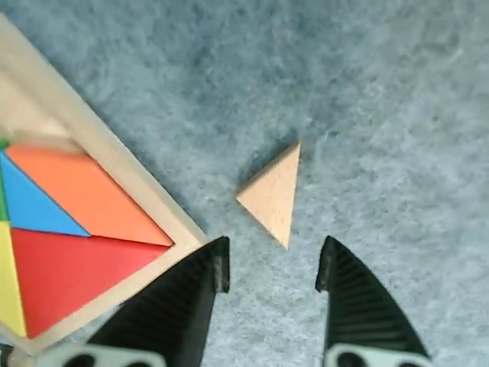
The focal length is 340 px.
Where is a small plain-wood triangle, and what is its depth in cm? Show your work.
Position in the image: (273, 193)
Edges: (240, 188), (294, 195)
Span in the image = √((294 - 240)² + (195 - 188)²) = 54 px
Real span ≈ 2.3 cm
Distance from the camera = focal length × real span / span in the image = 340 × 2.3 / 54 = 14.5 cm
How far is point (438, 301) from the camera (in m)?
0.173
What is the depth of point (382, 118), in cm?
13.8
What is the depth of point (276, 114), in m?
0.137
